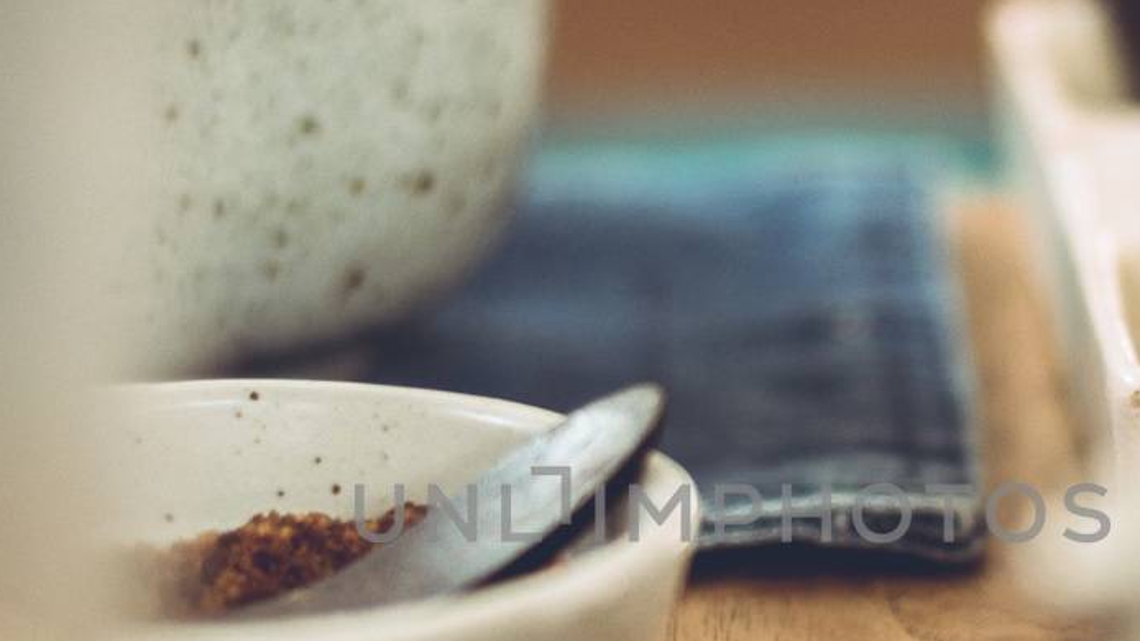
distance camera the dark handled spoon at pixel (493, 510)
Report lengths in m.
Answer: 0.449 m
